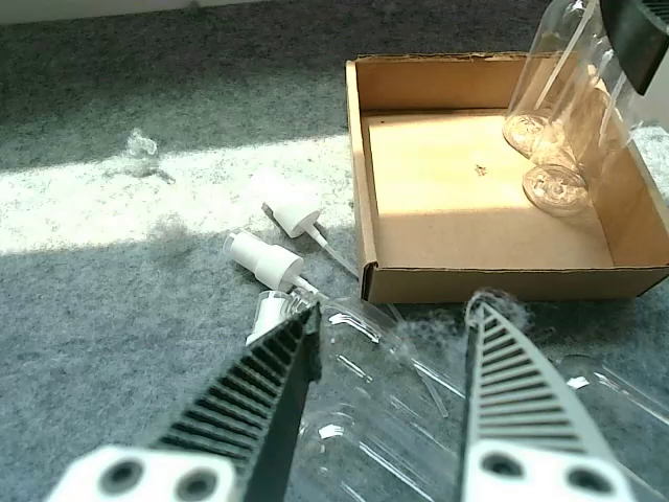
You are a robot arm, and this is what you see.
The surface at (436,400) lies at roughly 22.8cm from the camera.
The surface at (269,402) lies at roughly 9.5cm from the camera.
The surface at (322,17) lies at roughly 38.7cm from the camera.
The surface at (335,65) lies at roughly 35.6cm from the camera.
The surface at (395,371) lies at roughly 23.5cm from the camera.
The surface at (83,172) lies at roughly 30.4cm from the camera.
